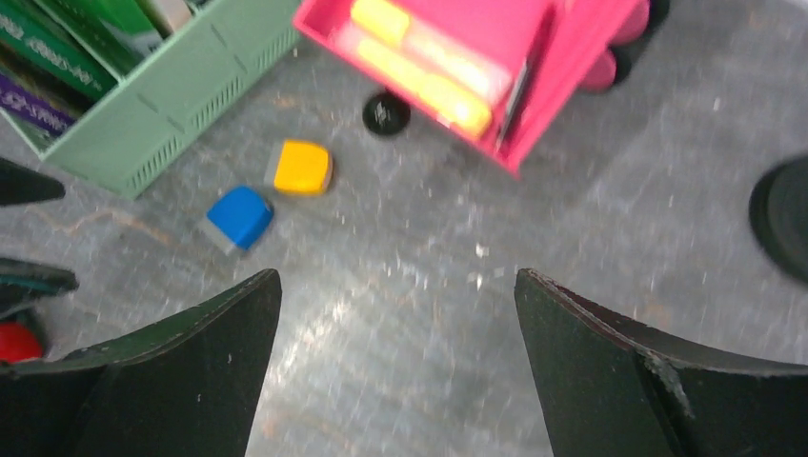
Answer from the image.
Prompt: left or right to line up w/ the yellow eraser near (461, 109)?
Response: Right.

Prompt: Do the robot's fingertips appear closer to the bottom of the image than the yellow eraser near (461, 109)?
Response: Yes.

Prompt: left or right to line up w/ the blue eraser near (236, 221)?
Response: Left.

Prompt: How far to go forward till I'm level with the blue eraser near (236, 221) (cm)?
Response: 14.0 cm.

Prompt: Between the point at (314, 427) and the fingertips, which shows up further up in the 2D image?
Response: The fingertips.

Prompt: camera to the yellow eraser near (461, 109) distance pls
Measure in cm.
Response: 24.5 cm.

